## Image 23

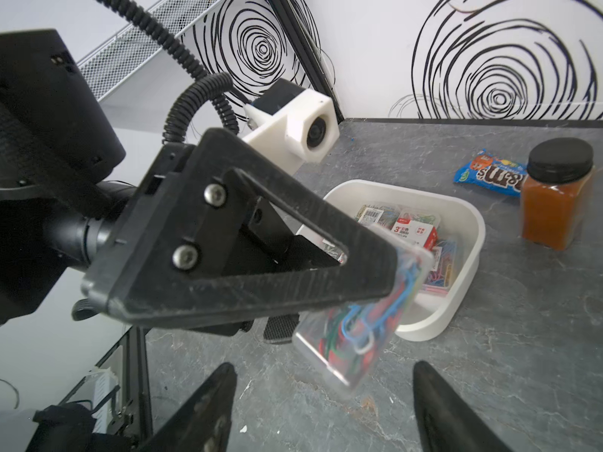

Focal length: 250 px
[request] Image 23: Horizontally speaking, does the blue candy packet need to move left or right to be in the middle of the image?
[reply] left
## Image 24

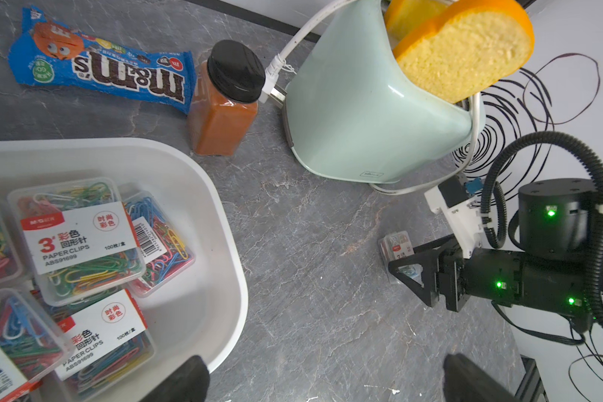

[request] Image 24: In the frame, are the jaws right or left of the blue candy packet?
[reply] right
